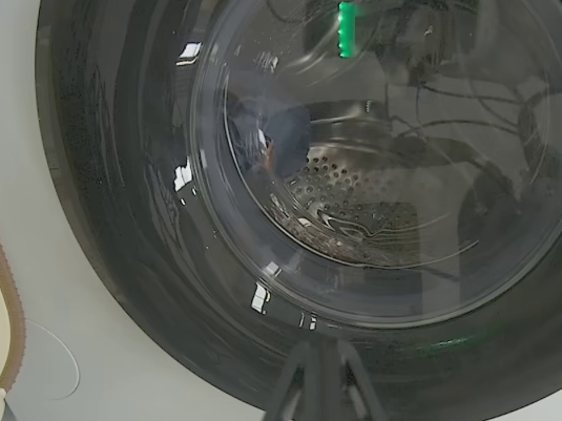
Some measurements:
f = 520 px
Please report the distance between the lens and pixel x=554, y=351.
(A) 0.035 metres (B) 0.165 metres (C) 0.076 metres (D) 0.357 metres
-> (D) 0.357 metres
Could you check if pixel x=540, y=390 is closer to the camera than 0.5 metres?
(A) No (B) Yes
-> (B) Yes
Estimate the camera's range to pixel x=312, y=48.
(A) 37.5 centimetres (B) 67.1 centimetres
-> (A) 37.5 centimetres
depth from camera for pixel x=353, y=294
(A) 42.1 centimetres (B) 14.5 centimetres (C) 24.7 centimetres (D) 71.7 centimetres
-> (A) 42.1 centimetres
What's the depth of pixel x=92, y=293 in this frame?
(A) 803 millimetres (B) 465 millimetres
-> (B) 465 millimetres
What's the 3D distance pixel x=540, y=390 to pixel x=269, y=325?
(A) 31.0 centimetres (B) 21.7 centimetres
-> (B) 21.7 centimetres
